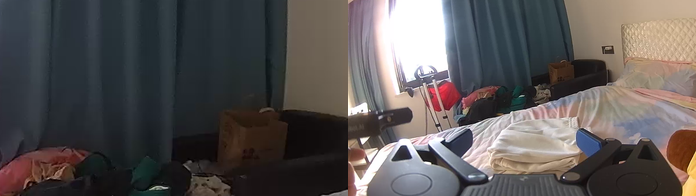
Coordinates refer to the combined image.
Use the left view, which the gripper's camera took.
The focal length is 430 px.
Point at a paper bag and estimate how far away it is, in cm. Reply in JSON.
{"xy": [252, 138], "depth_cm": 185.5}
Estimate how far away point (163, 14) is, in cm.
183.2
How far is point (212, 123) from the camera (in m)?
2.061
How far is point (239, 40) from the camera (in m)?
2.066
